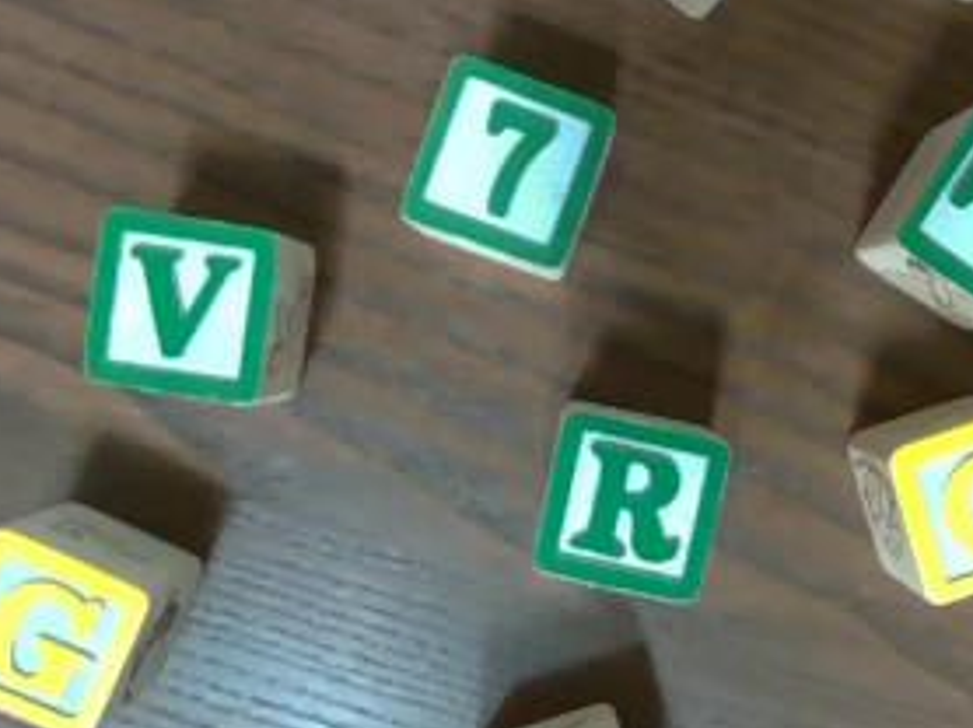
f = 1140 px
Input: Let's figure out how wide the green-framed cube located at <519, 138> is.
Output: 3.0 centimeters.
Input: Say the depth of the green block located at <201, 309>.
Output: 19.2 centimeters.
